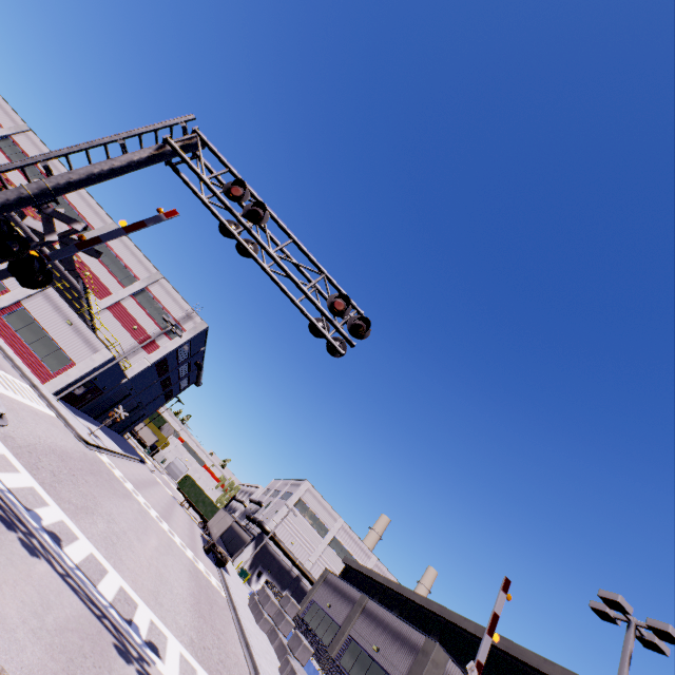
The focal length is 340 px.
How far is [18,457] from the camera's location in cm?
1159

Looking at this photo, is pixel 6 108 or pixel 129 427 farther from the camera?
pixel 129 427

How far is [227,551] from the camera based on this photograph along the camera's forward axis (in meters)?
38.2

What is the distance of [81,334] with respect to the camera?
1115 inches

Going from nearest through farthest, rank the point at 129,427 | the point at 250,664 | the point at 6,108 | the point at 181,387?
the point at 250,664 → the point at 6,108 → the point at 129,427 → the point at 181,387

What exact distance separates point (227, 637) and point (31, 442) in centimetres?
1311

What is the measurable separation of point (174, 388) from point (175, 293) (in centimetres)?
2051

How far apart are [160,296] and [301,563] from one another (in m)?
41.4

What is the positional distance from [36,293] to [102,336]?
8.71 meters

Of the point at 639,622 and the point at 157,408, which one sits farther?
the point at 157,408

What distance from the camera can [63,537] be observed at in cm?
988

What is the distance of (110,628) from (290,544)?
4814cm

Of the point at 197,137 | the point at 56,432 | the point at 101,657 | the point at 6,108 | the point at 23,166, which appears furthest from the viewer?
the point at 6,108

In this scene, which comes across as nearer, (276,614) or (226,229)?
(226,229)

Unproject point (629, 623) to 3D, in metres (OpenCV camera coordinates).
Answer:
(9.71, 9.54, 11.24)

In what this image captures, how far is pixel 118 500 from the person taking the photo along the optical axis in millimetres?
19406

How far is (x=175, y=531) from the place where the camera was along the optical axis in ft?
94.3

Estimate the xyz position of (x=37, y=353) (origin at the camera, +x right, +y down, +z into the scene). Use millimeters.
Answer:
(-23810, 1297, 26781)

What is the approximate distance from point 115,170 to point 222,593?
93.5 ft

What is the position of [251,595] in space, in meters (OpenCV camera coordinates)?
(-8.40, 25.21, 33.00)

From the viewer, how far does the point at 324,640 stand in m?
24.7

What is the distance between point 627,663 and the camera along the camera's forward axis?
34.6 feet

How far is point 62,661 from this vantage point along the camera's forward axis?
606 cm
